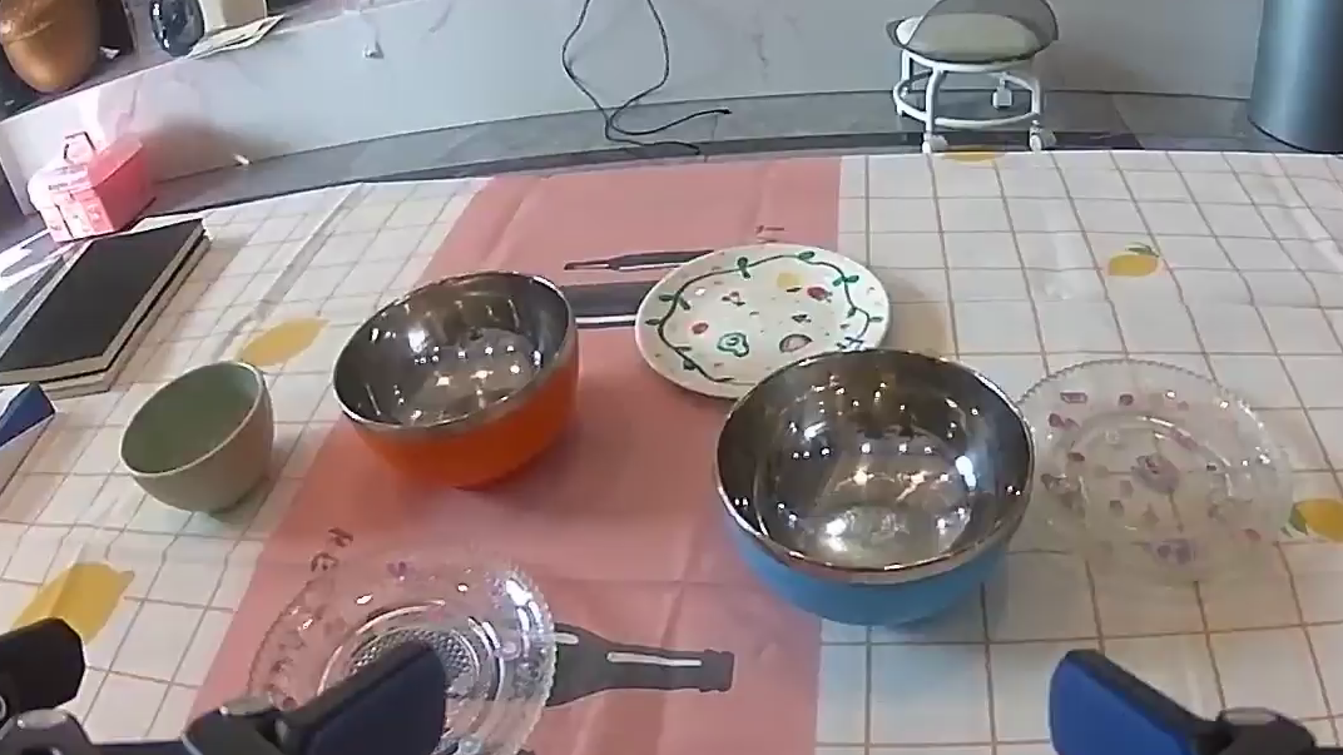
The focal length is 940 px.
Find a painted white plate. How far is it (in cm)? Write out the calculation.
Location: (733, 316)
Edges: (642, 355), (869, 271)
Size in the image = √((869 − 642)² + (355 − 271)²) = 242 px
Actual size ≈ 14.8 cm
Distance = focal length × actual size ÷ size in the image = 940 × 14.8 ÷ 242 = 57.5 cm
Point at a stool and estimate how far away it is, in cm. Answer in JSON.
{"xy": [976, 33], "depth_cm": 142.2}
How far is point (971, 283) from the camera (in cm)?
57.3
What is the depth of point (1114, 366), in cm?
49.2
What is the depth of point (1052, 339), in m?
0.524
